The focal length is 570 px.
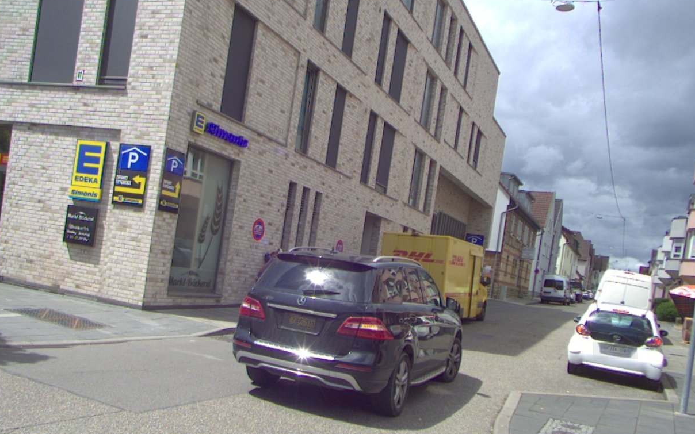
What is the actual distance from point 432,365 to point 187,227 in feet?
24.2

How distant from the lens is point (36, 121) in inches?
490

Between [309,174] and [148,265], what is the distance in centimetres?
664

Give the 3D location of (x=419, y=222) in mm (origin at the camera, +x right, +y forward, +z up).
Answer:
(3219, 26335, -264)

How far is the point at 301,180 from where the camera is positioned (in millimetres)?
16496

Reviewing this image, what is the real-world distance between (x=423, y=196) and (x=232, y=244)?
14.3 metres

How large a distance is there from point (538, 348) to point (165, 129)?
1086 cm

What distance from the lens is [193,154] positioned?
1319 centimetres

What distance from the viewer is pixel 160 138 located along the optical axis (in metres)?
11.5

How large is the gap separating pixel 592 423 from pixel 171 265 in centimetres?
838

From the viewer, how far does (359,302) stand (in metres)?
5.78

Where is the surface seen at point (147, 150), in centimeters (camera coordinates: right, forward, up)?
(-413, 1154, 132)

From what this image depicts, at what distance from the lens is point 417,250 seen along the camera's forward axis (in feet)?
56.1

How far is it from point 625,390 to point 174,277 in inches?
365

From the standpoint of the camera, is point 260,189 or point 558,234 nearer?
point 260,189

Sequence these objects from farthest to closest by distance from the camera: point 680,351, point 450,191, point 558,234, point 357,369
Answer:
point 558,234 → point 450,191 → point 680,351 → point 357,369

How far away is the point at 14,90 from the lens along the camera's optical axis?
12.7 metres

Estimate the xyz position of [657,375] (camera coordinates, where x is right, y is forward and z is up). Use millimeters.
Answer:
(5715, 10945, -2847)

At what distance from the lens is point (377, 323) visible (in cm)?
576

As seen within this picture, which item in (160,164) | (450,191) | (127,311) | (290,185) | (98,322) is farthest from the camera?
(450,191)

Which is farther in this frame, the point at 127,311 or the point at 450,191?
the point at 450,191

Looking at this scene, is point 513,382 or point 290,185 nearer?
point 513,382

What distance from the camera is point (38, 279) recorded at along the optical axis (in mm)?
12083
